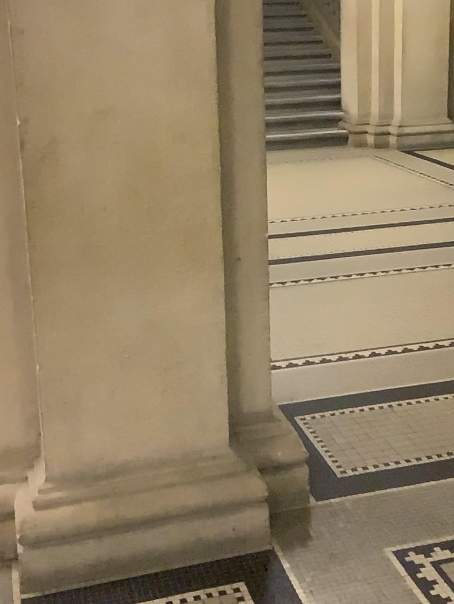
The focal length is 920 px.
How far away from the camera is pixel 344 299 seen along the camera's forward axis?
489cm

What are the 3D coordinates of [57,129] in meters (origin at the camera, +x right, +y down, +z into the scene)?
(-0.45, -0.45, 2.41)

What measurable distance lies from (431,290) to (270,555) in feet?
8.27

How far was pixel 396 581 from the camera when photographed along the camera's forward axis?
263cm

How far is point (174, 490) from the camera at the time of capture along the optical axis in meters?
2.74

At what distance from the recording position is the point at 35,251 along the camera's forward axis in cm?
254

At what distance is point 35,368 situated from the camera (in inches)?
106

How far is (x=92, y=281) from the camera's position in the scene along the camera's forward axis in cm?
256

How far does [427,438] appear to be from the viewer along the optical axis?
135 inches

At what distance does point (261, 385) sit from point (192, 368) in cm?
33

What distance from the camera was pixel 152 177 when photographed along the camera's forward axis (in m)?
2.53

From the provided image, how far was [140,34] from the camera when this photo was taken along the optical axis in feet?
7.87

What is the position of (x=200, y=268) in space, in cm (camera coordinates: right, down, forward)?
(-7, -10, 265)

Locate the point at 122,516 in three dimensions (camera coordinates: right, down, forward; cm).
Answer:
(-29, 60, 270)
